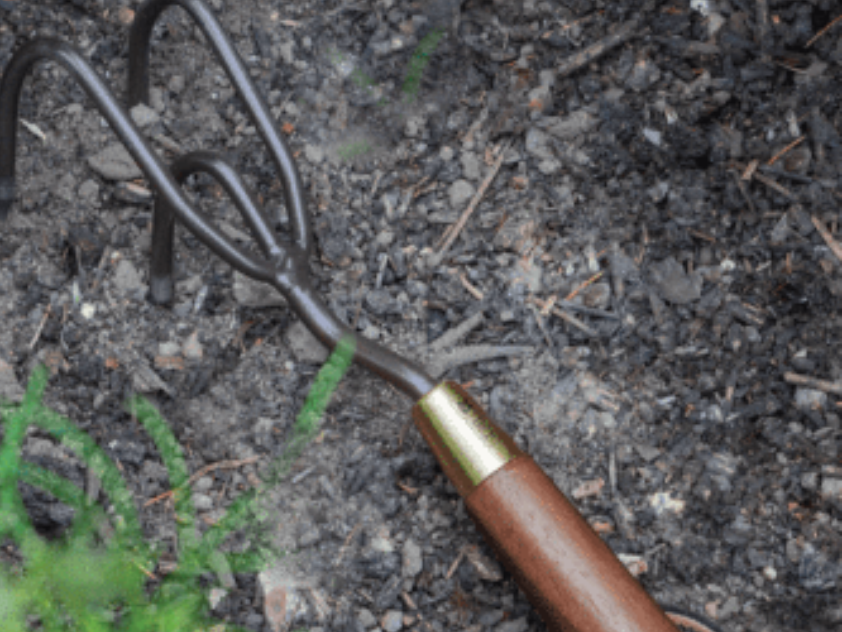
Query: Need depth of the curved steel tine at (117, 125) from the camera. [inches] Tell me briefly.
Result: The curved steel tine at (117, 125) sits 17.8 inches from the camera.
